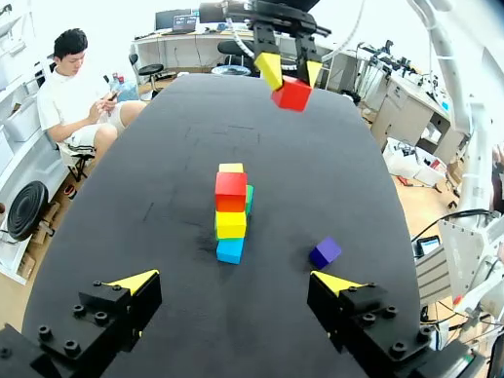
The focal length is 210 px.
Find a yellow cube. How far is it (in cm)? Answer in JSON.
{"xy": [229, 223], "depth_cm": 21.4}
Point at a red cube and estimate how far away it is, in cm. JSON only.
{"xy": [229, 182], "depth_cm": 20.7}
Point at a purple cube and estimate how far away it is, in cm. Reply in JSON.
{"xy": [325, 253], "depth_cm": 25.4}
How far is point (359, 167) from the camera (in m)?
0.41
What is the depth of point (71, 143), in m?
0.90
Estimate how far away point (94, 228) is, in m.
0.29
